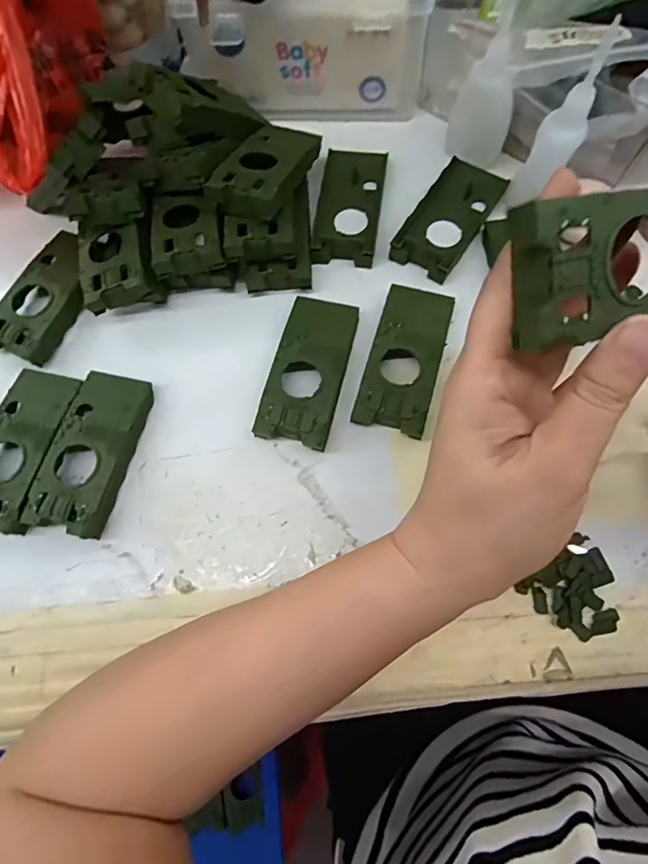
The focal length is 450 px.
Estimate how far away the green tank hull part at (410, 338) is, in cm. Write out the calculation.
Endpoints: (420, 290), (386, 427)
Physical size ≈ 9.2 cm
Apparent size = √((420 − 386)² + (427 − 290)²) = 141 px
Depth = focal length × physical size / apparent size = 450 × 9.2 / 141 = 29.4 cm
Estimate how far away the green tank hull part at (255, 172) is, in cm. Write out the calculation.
Endpoints: (294, 130), (228, 215)
Physical size ≈ 7.6 cm
Apparent size = √((294 − 228)² + (215 − 130)²) = 108 px
Depth = focal length × physical size / apparent size = 450 × 7.6 / 108 = 31.7 cm
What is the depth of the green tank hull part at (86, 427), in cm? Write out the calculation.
Endpoints: (126, 378), (67, 532)
Physical size ≈ 10.5 cm
Apparent size = √((126 − 67)² + (532 − 378)²) = 165 px
Depth = focal length × physical size / apparent size = 450 × 10.5 / 165 = 28.6 cm
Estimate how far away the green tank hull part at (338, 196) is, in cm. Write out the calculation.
Endpoints: (355, 151), (339, 259)
Physical size ≈ 8.2 cm
Apparent size = √((355 − 339)² + (259 − 151)²) = 109 px
Depth = focal length × physical size / apparent size = 450 × 8.2 / 109 = 33.9 cm
